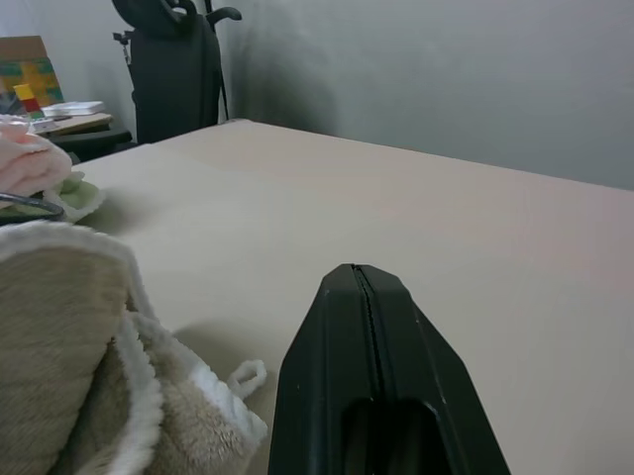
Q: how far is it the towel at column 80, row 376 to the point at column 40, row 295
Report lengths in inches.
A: Approx. 1.2 inches
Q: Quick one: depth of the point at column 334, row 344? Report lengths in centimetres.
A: Approx. 6.3 centimetres
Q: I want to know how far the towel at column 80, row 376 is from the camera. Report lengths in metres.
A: Approx. 0.131 metres
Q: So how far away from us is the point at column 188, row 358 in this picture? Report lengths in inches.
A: Approx. 5.9 inches
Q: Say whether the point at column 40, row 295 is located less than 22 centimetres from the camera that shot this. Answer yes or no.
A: Yes
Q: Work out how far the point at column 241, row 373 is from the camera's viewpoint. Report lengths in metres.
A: Approx. 0.198 metres
